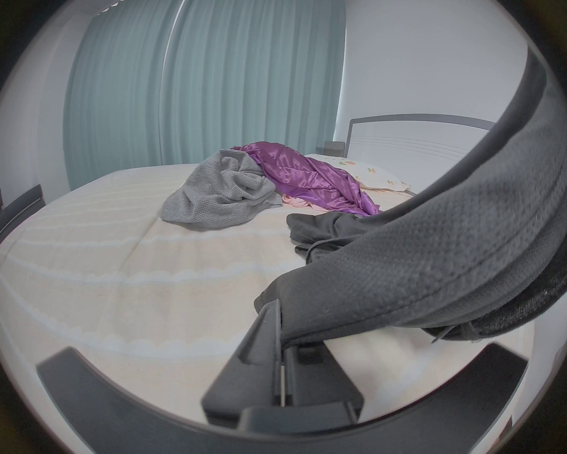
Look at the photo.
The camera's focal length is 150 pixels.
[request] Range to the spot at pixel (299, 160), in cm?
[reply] 36.2 centimeters, roughly.
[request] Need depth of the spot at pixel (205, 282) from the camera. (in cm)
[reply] I'd say 14.0 centimeters.
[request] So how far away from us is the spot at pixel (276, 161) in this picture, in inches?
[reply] Approximately 13.3 inches.
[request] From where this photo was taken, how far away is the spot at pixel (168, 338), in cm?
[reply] I'd say 8.4 centimeters.
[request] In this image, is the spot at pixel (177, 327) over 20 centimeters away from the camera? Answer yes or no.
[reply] No
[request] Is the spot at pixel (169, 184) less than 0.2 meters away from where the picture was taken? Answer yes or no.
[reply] No
